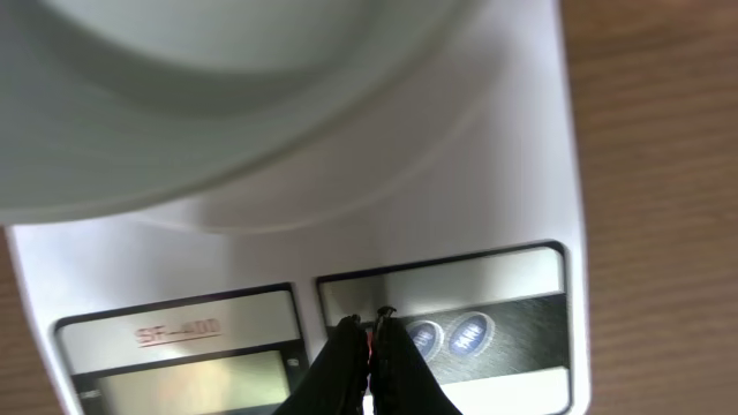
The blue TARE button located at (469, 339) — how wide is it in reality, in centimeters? Somewhere near 1.2 centimeters.
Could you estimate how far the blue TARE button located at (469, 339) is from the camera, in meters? I'd estimate 0.105 meters.
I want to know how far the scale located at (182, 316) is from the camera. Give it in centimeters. Estimated at 10.1 centimeters.
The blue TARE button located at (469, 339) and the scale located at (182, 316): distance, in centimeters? ~7.9 centimeters
